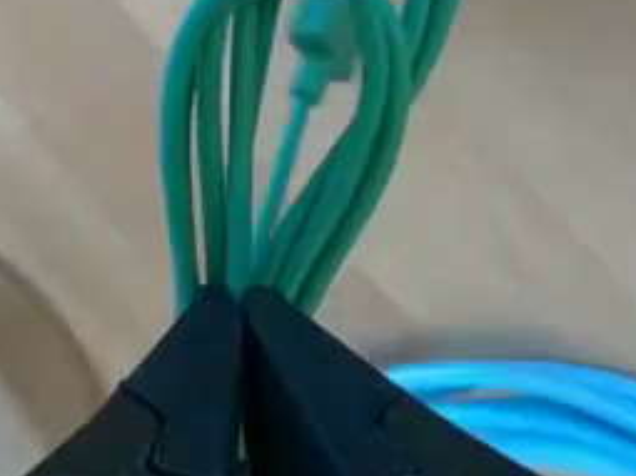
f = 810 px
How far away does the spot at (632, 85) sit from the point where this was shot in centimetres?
18.3 centimeters.

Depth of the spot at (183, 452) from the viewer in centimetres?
6.4 centimeters.

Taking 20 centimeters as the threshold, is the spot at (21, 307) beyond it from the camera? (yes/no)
Yes.

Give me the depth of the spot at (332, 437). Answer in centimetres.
6.9 centimeters.

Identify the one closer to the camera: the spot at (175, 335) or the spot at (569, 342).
The spot at (175, 335).

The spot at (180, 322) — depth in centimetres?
9.2 centimeters.

